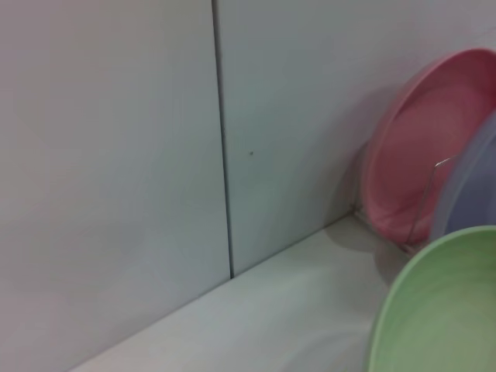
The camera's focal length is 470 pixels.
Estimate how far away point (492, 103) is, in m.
0.477
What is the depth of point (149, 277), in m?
0.409
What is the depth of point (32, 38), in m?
0.265
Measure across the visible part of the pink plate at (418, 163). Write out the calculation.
Physical size ~ 18.6 cm
Opposite edges: (376, 230), (473, 48)
Apparent size = sqrt((473 - 376)**2 + (230 - 48)**2) = 206 px
